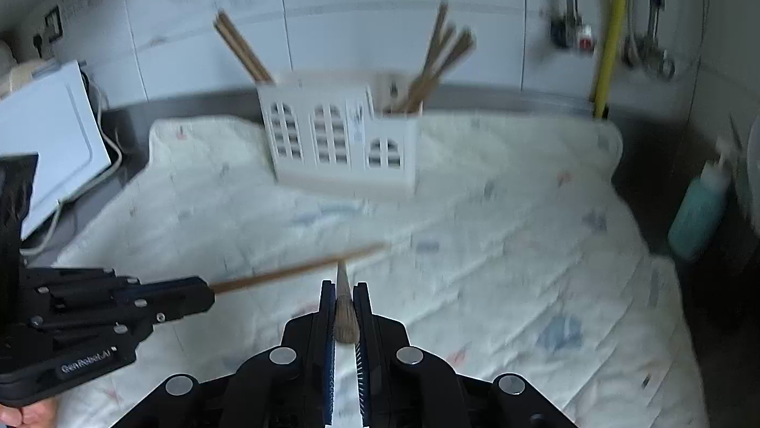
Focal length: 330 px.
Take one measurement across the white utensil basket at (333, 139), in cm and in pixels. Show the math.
True span ≈ 15.2 cm
Opposite edges: (338, 72), (338, 192)
Span in pixels = 192 - 72 = 120 px
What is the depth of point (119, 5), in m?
0.444
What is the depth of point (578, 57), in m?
0.328
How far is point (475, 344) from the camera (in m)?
0.226
